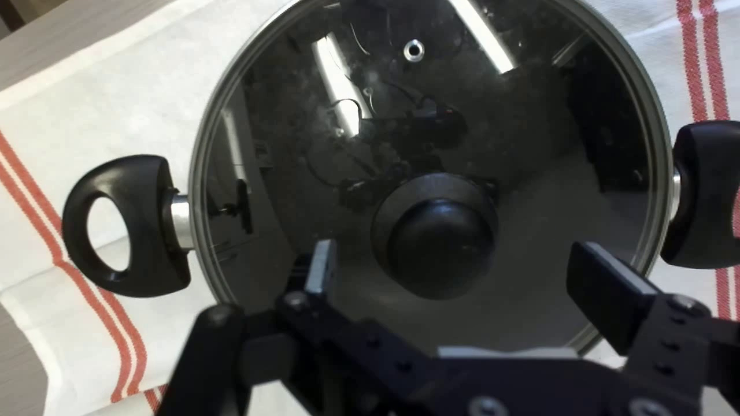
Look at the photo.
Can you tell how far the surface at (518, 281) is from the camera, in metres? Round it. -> 0.22 metres or so.
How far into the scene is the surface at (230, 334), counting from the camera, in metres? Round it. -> About 0.10 metres.
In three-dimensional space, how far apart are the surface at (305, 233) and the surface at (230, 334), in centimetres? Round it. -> Around 12 centimetres, point to point.
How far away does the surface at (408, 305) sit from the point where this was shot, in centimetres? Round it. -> Close to 23 centimetres.
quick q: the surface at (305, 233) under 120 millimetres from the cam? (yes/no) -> No.
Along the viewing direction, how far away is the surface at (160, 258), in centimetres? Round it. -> About 24 centimetres from the camera.
